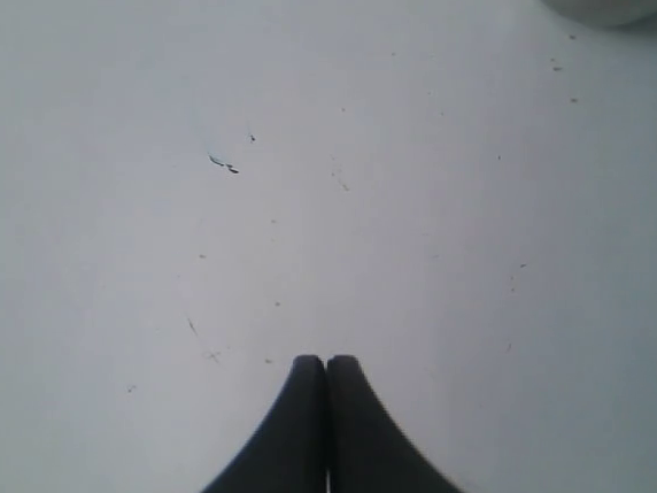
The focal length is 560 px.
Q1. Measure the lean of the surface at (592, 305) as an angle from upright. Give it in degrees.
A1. 90°.

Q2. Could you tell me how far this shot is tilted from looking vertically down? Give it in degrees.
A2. 9°.

